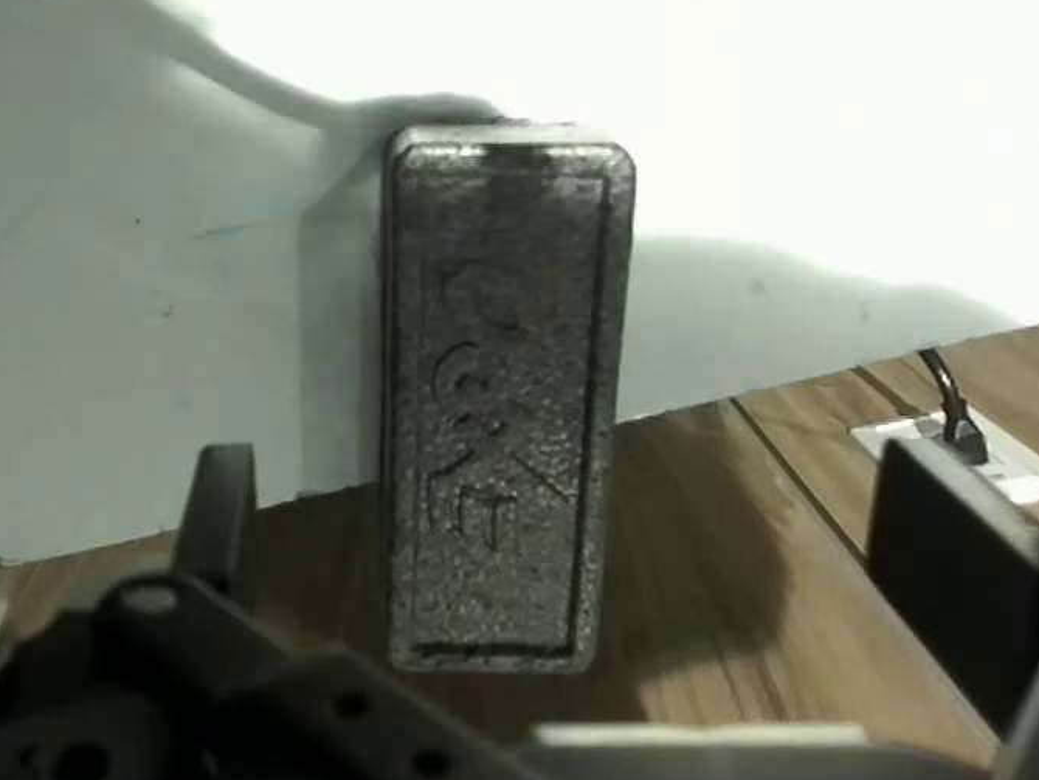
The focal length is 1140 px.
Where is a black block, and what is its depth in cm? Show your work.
Location: (514, 396)
Edge pixels: (496, 671), (509, 126)
Size in the image = sqrt((509 - 496)^2 + (671 - 126)^2) = 545 px
Actual size: about 12.4 cm
Distance from the camera = focal length * actual size / size in the image = 1140 * 12.4 / 545 = 25.9 cm
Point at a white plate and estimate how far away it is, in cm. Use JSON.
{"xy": [106, 304], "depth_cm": 27.7}
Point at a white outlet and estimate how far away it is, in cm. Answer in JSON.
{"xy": [1028, 475], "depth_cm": 70.9}
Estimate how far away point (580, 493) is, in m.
0.249
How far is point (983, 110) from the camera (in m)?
0.247
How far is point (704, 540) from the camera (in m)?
0.751
